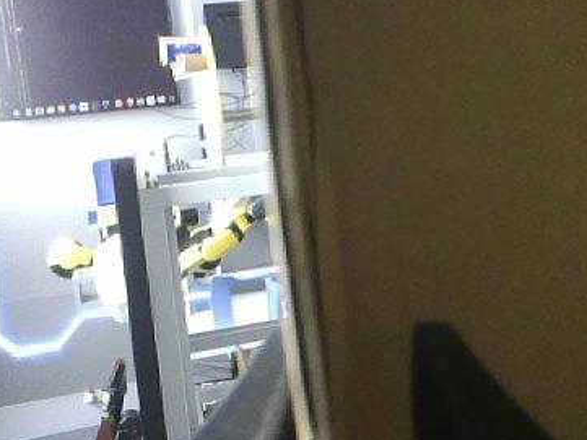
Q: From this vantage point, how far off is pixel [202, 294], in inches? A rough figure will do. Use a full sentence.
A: Looking through the camera, pixel [202, 294] is about 153 inches away.
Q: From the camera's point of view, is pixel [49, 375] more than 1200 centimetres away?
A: nope
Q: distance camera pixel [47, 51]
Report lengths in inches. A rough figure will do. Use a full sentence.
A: Pixel [47, 51] sits 186 inches from the camera.
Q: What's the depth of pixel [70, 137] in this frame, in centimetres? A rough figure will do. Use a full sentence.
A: From the viewpoint of this photo, pixel [70, 137] is 487 centimetres away.
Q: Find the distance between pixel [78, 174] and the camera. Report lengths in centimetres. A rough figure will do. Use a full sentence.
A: The depth of pixel [78, 174] is 490 centimetres.
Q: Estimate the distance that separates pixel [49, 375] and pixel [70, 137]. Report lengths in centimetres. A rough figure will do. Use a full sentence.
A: Pixel [49, 375] and pixel [70, 137] sit about 147 centimetres from each other.
